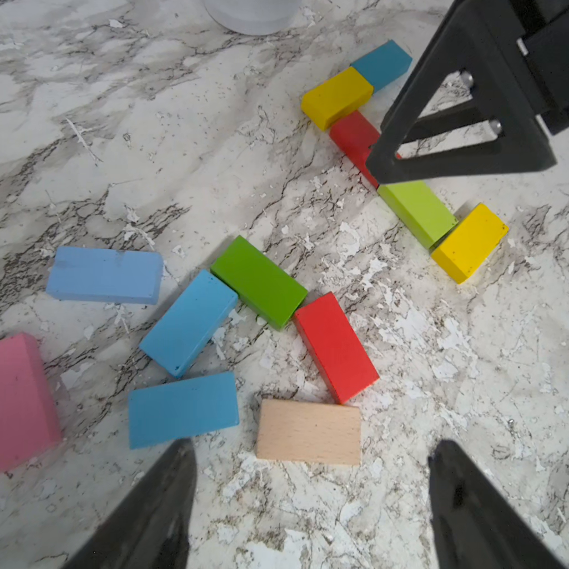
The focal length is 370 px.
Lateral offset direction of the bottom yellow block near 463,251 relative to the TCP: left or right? Right, as far as I can tell.
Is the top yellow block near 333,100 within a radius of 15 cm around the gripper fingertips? no
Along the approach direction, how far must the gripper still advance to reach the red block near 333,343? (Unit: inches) Close to 4.8 in.
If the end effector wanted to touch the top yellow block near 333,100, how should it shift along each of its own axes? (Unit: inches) The fingertips will meet the top yellow block near 333,100 after a gripper-frame move of 0.8 in to the right, 1.8 in up and 10.7 in forward.
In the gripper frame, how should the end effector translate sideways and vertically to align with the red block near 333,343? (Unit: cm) Aligning the claw with the red block near 333,343 in the gripper's frame takes 1.4 cm to the right and 7.2 cm down.
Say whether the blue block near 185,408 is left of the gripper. yes
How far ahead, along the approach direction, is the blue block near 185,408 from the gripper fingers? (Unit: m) 0.085 m.
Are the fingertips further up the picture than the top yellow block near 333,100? No.
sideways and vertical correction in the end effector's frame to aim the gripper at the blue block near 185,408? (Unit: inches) The in-plane displacement from the gripper axis to the blue block near 185,408 amounts to 2.8 in to the left and 3.3 in down.
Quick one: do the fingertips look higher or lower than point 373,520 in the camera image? The fingertips are higher in the camera image.
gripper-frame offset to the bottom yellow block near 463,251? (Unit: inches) Move the gripper 4.5 in to the right, 1.7 in down and 7.3 in forward.
